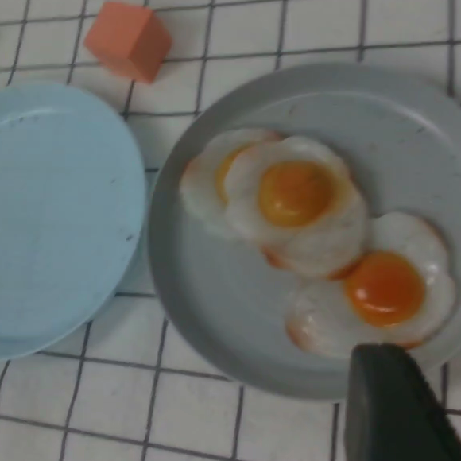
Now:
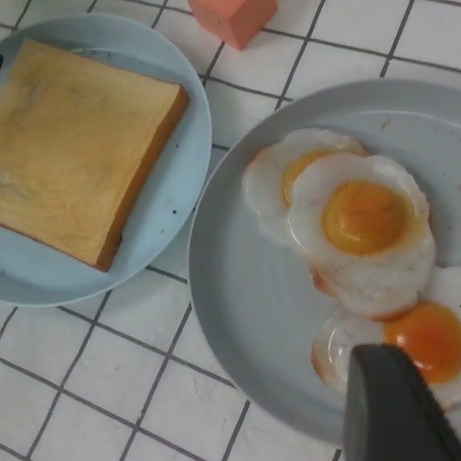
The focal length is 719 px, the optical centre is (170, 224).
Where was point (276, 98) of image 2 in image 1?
[192, 115]
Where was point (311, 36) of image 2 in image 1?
[208, 55]
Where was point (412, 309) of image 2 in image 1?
[360, 260]
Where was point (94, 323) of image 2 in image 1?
[82, 358]
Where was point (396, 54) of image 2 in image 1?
[284, 50]
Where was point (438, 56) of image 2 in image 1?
[322, 40]
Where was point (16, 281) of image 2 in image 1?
[1, 342]
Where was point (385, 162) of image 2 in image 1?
[300, 141]
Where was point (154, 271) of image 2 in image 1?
[123, 296]
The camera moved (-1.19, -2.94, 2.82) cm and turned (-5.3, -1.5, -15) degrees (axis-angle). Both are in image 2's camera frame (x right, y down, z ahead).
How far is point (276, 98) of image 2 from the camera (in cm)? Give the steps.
In image 1: (192, 115)
Lens distortion: small
Without the rotation = (192, 115) rotated by (5.3, 1.5, 15) degrees = (248, 58)
Disparity in y = 58 - 98 = -40 px
Pixels from centre = 58 - 224 = -166 px
Depth = (focal length · move down - pixels from centre · move ahead) / disparity = (719 · (-2.94) - (-166) · 2.82) / (-40) = (-2113.86 - (-468.12)) / (-40) = -1645.74 / (-40) = 41.1 cm
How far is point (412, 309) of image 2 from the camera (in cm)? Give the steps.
In image 1: (360, 260)
Lens distortion: small
Without the rotation = (360, 260) rotated by (5.3, 1.5, 15) degrees = (372, 245)
Disparity in y = 245 - 309 = -64 px
Pixels from centre = 245 - 224 = 21 px
Depth = (focal length · move down - pixels from centre · move ahead) / disparity = (719 · (-2.94) - 21 · 2.82) / (-64) = (-2113.86 - 59.22) / (-64) = -2173.08 / (-64) = 34.0 cm
